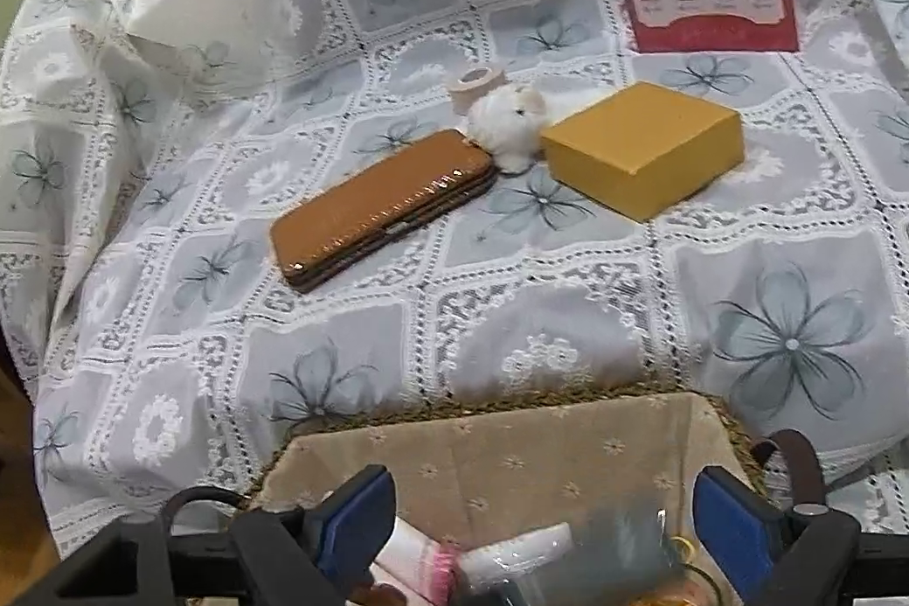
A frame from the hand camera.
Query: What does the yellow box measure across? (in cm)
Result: 10.1 cm
